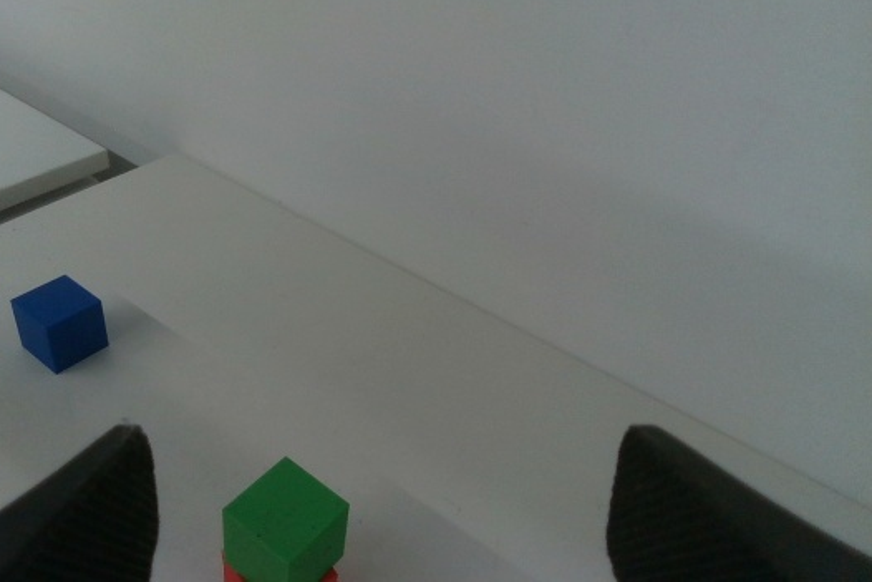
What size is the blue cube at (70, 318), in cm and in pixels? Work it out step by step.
True span ≈ 7.4 cm
Edge pixels: (22, 343), (100, 304)
Apparent span = √((100 − 22)² + (343 − 304)²) = 87 px
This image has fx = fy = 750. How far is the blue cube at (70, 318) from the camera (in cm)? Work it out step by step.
Distance = focal length × true span ÷ apparent span = 750 × 7.4 ÷ 87 = 63.8 cm
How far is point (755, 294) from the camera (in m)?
0.531
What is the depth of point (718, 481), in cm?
9.6
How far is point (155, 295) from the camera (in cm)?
68.1
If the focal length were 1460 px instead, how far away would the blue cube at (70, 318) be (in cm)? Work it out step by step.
Distance = focal length × true span ÷ apparent span = 1460 × 7.4 ÷ 87 = 124.2 cm
